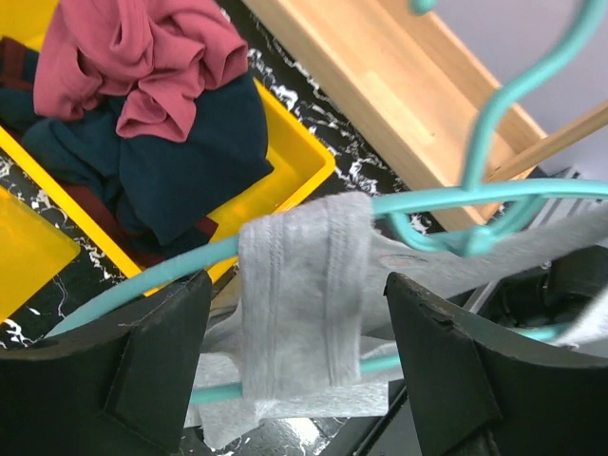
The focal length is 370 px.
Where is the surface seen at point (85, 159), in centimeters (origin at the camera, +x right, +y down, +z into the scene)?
(-19.2, -6.3, 32.0)

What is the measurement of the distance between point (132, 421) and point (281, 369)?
8.3cm

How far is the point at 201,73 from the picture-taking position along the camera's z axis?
33.5cm

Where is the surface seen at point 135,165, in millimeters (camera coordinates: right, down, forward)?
(-147, -57, 318)

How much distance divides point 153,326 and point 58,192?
0.300 metres

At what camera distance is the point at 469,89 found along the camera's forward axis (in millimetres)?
605

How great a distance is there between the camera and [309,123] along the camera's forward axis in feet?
1.672

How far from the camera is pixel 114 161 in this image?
32.2 centimetres

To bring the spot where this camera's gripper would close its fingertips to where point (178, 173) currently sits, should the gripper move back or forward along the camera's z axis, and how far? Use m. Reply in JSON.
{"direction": "forward", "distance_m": 0.180}

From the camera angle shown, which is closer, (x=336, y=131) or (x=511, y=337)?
(x=511, y=337)

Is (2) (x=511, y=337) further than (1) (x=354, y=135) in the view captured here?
No

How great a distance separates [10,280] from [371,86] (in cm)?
50.9

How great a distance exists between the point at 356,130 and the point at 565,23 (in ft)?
1.133

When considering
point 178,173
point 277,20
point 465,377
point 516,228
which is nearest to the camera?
point 465,377

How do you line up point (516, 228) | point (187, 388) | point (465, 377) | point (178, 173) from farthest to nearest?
point (178, 173) > point (516, 228) > point (187, 388) > point (465, 377)

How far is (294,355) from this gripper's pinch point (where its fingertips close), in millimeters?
33

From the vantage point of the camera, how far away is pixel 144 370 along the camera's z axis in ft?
0.285

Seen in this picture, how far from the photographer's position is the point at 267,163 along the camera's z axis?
412 millimetres

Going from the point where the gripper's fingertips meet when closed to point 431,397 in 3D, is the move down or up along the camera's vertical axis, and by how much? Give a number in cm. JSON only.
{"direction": "down", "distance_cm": 2.7}

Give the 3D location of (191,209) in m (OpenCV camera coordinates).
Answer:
(-0.106, -0.021, 0.345)

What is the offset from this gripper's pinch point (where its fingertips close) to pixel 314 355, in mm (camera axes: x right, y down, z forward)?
(6, 33, 7)

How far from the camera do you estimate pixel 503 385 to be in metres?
0.066

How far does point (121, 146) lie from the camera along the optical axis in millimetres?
320

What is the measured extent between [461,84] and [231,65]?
436 millimetres

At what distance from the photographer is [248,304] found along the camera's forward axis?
5.47 inches

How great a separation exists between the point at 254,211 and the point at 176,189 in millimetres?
122

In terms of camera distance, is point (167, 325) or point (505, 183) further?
point (505, 183)
